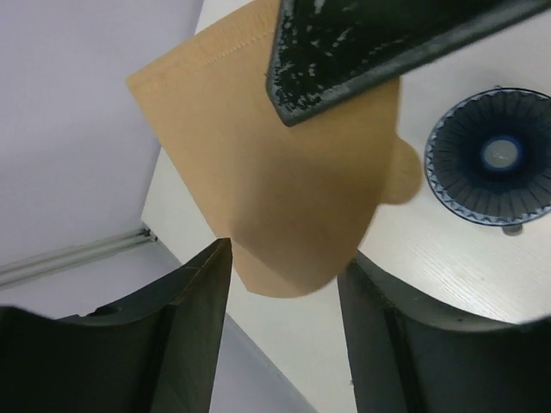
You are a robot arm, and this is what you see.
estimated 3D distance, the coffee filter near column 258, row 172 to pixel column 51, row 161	57.4 centimeters
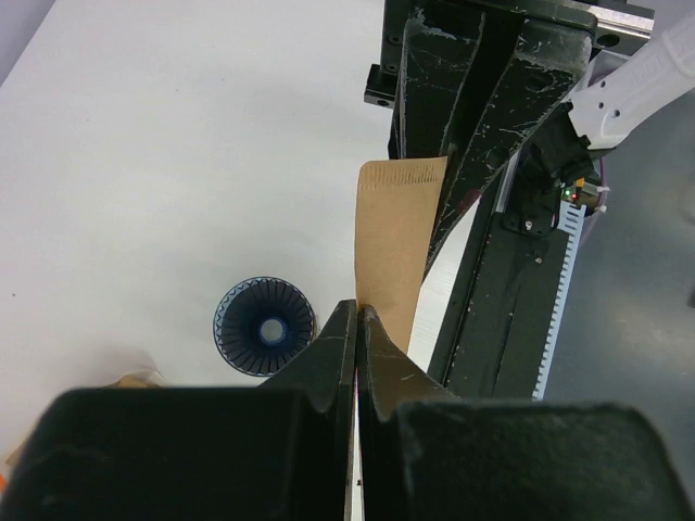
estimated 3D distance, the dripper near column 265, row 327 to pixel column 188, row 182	25.4 centimeters
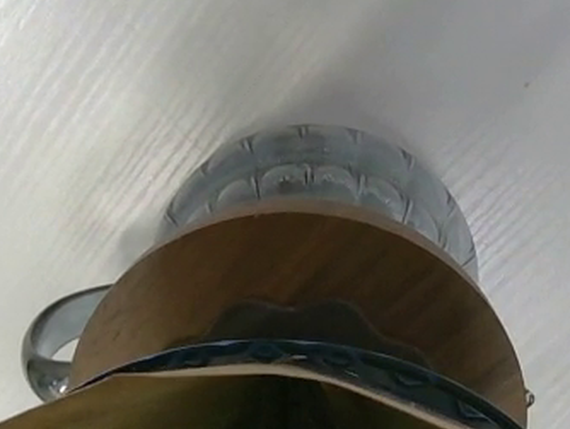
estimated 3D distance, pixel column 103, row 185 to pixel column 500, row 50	14.2 centimeters
